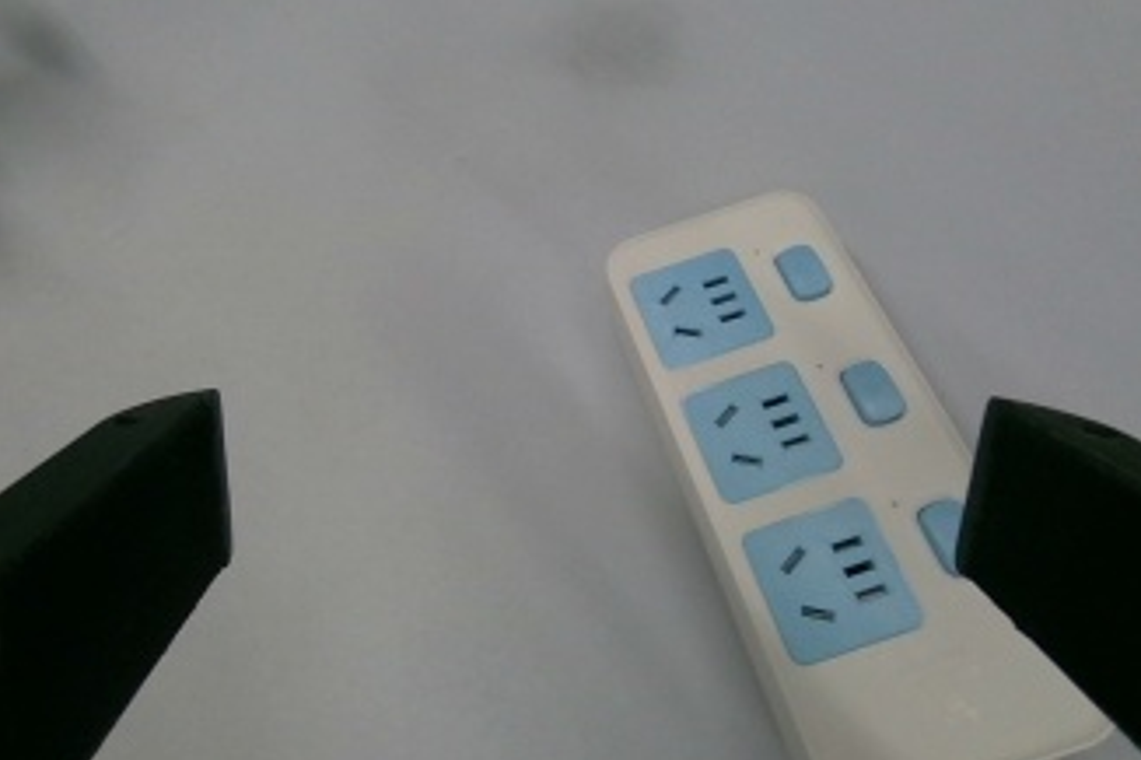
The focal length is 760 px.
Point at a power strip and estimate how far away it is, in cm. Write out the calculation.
Pixel: (817, 446)
Edges: (719, 571), (961, 445)
Apparent size = √((961 − 719)² + (571 − 445)²) = 273 px
Physical size ≈ 7.2 cm
Distance from the camera = focal length × physical size ÷ apparent size = 760 × 7.2 ÷ 273 = 20.0 cm
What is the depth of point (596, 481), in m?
0.237
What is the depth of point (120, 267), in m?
0.310
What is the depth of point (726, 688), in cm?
20.6
